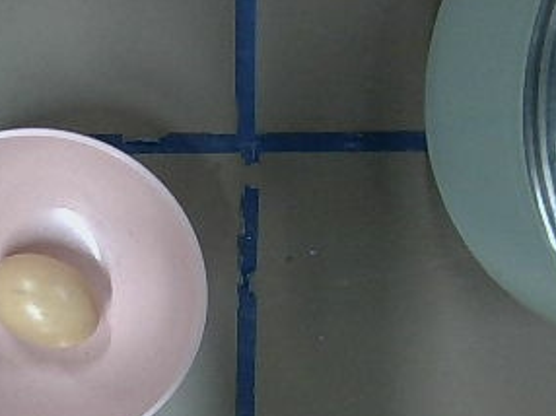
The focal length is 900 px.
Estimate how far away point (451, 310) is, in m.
0.470
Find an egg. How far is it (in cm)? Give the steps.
Location: (39, 300)
Edges: (41, 255), (41, 345)
Apparent span = 345 - 255 = 90 px
Real span ≈ 4.3 cm
Depth = focal length * real span / apparent span = 900 * 4.3 / 90 = 43.0 cm
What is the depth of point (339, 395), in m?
0.481
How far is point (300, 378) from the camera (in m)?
0.479
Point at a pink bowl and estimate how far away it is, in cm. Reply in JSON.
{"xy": [57, 193], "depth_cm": 44.5}
